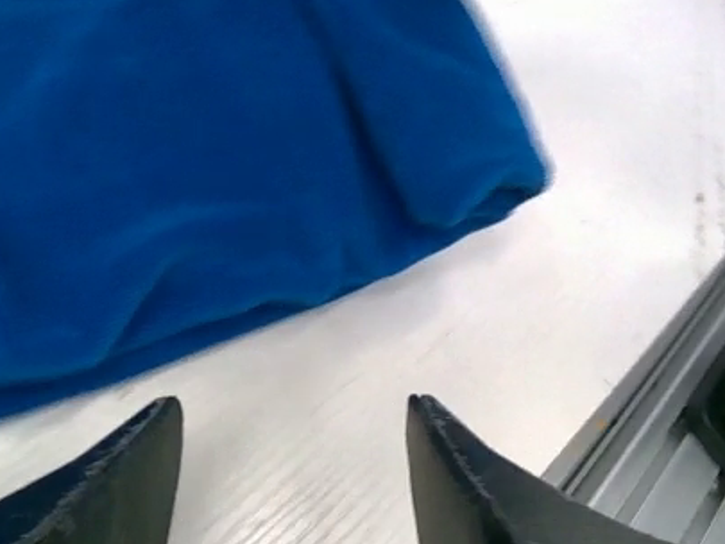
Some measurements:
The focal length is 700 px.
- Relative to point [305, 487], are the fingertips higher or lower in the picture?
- higher
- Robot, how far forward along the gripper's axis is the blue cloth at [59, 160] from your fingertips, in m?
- approximately 0.093 m
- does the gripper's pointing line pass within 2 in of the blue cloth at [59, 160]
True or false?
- false
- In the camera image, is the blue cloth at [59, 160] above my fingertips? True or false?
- true
